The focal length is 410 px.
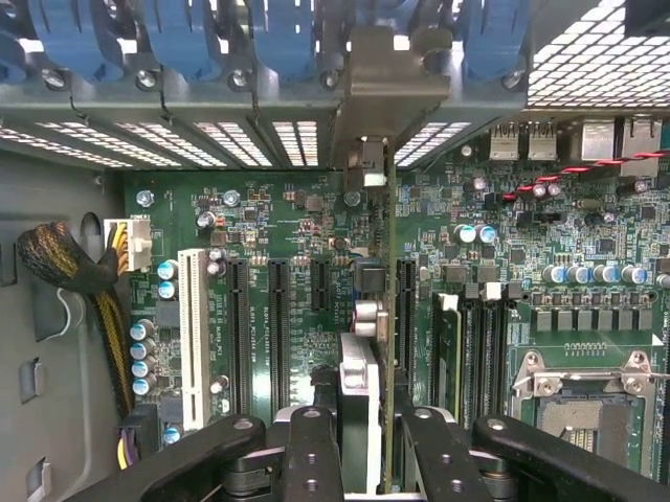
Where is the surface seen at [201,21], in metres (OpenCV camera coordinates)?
(-0.025, -0.045, 0.078)

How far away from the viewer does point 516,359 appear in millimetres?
210

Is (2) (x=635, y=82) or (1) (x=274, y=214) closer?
(2) (x=635, y=82)

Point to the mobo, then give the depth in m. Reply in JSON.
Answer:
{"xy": [262, 220], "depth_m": 0.202}

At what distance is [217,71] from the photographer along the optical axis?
0.087 meters

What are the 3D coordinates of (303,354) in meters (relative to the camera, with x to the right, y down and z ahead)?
(-0.016, 0.049, 0.207)

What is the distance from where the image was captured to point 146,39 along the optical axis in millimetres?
89

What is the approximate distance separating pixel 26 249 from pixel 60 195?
0.039 metres

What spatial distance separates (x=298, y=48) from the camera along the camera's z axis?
0.266ft

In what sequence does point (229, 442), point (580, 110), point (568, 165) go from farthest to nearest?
point (568, 165) > point (580, 110) > point (229, 442)

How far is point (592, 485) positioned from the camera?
0.267 feet

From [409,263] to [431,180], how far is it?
0.043m

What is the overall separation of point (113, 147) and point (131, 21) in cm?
6.5

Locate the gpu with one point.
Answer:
(389, 313)

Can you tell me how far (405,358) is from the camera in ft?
0.675

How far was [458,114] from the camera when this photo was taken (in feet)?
0.327

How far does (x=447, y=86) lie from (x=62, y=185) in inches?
6.01

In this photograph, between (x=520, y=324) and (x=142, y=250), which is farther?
(x=520, y=324)

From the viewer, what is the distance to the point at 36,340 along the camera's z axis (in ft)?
0.489
